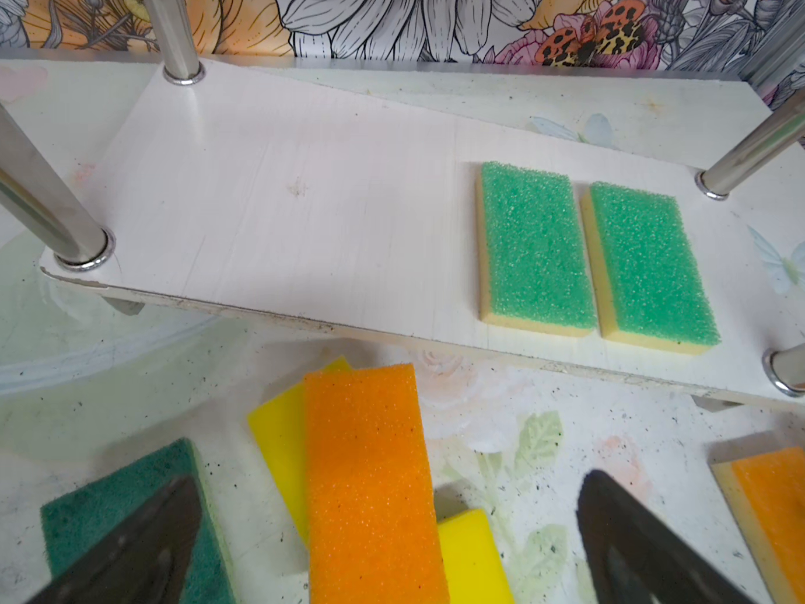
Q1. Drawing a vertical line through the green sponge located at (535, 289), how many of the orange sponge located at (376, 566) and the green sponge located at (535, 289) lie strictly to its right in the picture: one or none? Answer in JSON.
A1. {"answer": "none"}

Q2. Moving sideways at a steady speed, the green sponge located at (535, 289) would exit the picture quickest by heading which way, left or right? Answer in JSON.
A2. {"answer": "right"}

